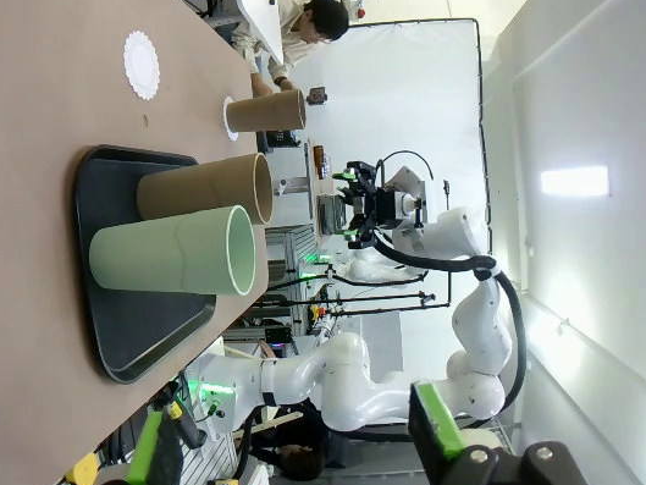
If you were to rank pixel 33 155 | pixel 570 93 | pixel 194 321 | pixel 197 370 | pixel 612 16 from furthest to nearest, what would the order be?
1. pixel 570 93
2. pixel 612 16
3. pixel 197 370
4. pixel 194 321
5. pixel 33 155

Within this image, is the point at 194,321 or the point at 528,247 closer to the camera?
the point at 194,321

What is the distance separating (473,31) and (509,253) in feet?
6.597

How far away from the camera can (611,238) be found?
243.6 cm

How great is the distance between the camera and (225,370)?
97.3 centimetres

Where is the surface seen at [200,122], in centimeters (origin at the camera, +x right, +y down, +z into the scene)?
(-21.5, -21.3, 74.5)

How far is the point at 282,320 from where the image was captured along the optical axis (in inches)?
102.35

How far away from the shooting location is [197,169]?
20.07 inches

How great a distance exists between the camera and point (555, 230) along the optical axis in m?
3.217

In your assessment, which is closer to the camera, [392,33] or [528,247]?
[392,33]

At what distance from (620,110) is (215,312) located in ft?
8.590

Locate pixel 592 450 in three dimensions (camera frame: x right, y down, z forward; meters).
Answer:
(1.921, 1.453, 2.478)

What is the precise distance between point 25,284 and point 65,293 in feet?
0.195

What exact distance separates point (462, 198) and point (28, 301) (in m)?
3.471

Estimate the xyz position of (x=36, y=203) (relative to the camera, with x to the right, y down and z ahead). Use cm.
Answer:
(-25.1, -3.4, 33.2)

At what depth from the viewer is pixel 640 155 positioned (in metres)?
2.057

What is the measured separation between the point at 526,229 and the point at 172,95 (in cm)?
374.2

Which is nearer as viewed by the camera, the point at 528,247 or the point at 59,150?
the point at 59,150

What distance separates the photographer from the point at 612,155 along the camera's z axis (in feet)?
7.720

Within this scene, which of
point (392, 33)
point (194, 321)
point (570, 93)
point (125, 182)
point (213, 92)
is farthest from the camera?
point (392, 33)

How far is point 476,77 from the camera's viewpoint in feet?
10.936

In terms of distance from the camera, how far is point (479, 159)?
345.4cm

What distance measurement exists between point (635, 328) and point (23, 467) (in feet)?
9.378
